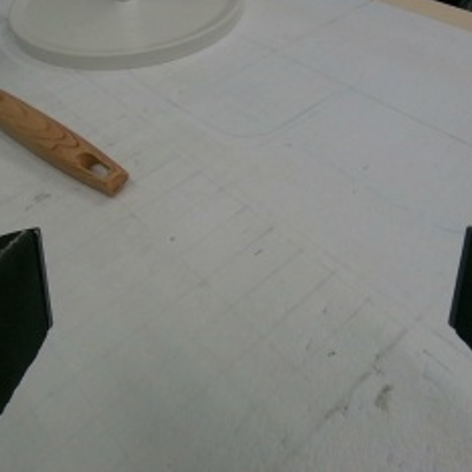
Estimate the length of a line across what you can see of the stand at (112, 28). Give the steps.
Real size ≈ 18.9 cm
Edge pixels: (9, 28), (231, 28)
Size in the image = 231 - 9 = 222 px
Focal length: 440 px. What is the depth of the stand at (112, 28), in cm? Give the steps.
Distance = focal length × real size / size in the image = 440 × 18.9 / 222 = 37.5 cm
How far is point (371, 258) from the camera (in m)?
0.212
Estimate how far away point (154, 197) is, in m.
0.246
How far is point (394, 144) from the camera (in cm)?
26.3
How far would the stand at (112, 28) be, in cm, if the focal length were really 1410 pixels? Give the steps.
Distance = focal length × real size / size in the image = 1410 × 18.9 / 222 = 120.0 cm
